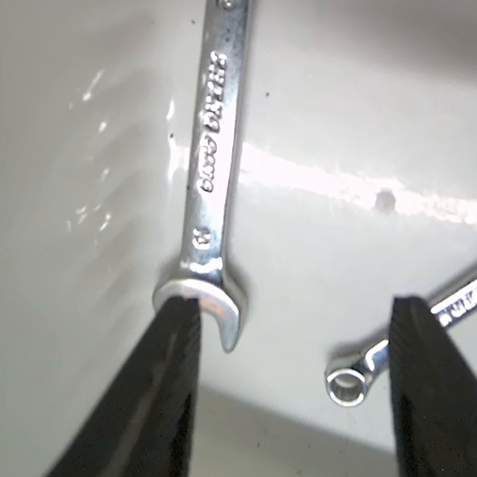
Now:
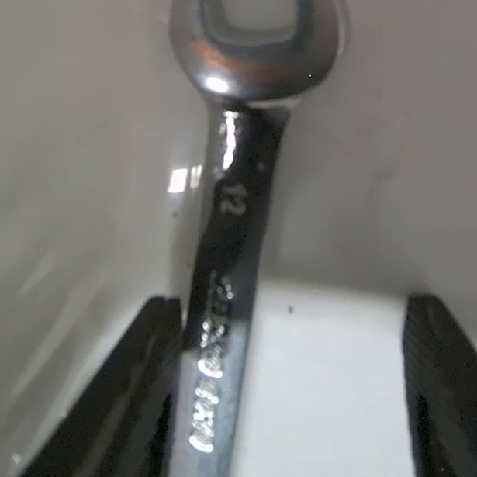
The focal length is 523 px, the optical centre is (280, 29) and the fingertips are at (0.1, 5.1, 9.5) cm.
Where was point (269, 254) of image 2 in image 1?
[252, 40]
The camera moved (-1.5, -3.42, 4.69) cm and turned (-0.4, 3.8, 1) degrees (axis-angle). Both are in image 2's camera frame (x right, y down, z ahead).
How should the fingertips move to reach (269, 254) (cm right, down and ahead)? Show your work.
Same point in image 1: (252, 40)
Lens distortion: small
Without the rotation = (252, 40) rotated by (0.4, -3.8, -1) degrees = (217, 37)
Disparity in y = 37 - 254 = -217 px
Pixels from centre = 37 - 29 = 8 px
Depth = (focal length × move down - pixels from centre × move ahead) / disparity = (523 × (-3.42) - 8 × 4.69) / (-217) = (-1788.66 - 37.52) / (-217) = -1826.18 / (-217) = 8.4 cm
Right of the camera ≈ -0.2 cm
Down from the camera ≈ 3.4 cm
From the fingertips = (right, down, depth) - fingertips = (-0.2, 3.4, 8.4) - (0.1, 5.1, 9.5) = (-0.3, -1.7, -1.1) cm
Would closing now pinch that exact spot? no
